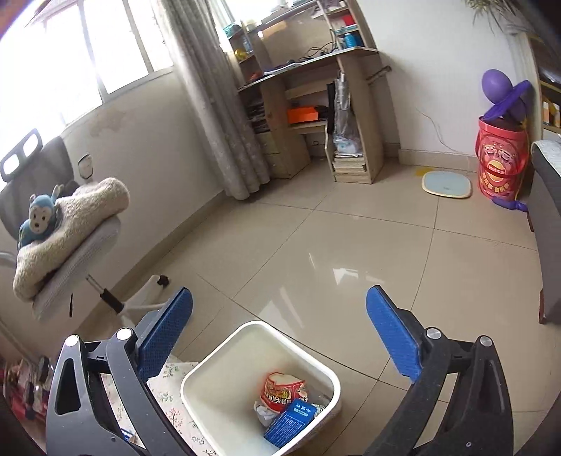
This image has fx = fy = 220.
Depth to the surface at (x=369, y=331), please. Answer: 514 mm
Which one is deeper in the image, the surface at (x=100, y=209) or the surface at (x=270, y=93)? Answer: the surface at (x=270, y=93)
What's the 3D distance the surface at (x=100, y=209) to the surface at (x=270, y=93)? Answer: 1201 mm
nearer the camera? the surface at (x=424, y=224) or the surface at (x=380, y=341) Answer: the surface at (x=380, y=341)
What's the distance to the surface at (x=258, y=46) from the camera position? Answer: 1177 mm
Estimate how far from the lens the surface at (x=317, y=185) is. Answer: 1267 mm
Checking: how far is the surface at (x=317, y=185) from the surface at (x=424, y=224)? Answer: 695 mm
